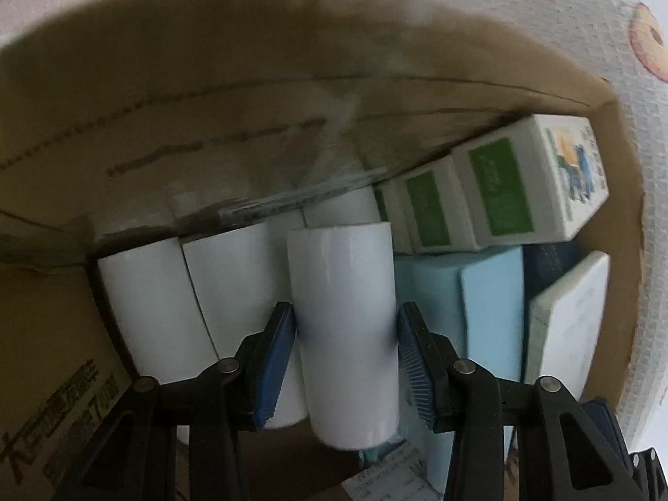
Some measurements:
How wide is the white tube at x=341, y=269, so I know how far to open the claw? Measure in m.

About 0.036 m.

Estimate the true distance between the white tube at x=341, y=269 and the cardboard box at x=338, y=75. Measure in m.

About 0.062 m.

